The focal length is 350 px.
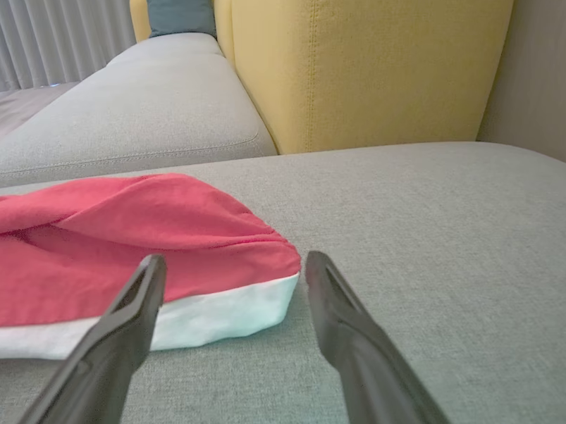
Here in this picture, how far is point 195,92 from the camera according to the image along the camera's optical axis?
2.573ft

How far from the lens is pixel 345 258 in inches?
9.45

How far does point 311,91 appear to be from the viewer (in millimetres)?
535

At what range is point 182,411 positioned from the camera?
0.487ft

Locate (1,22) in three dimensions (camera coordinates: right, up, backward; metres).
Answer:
(-2.557, 1.754, -2.888)

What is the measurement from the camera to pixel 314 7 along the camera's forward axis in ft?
1.58

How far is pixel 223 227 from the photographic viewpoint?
18.7cm

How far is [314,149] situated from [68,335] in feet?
1.55

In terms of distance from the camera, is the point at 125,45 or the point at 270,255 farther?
the point at 125,45

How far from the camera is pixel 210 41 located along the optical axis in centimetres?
194.2

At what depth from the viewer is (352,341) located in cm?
7.7

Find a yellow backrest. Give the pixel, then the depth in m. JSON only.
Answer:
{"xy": [365, 53], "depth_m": 0.502}

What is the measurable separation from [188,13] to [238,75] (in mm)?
1582

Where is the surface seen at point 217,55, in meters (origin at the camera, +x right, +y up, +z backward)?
(-0.270, 0.640, -1.436)

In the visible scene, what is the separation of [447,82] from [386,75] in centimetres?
9.4

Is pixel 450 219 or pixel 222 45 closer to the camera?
pixel 450 219

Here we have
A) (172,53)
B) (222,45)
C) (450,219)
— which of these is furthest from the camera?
(222,45)

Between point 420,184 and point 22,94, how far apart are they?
3789mm
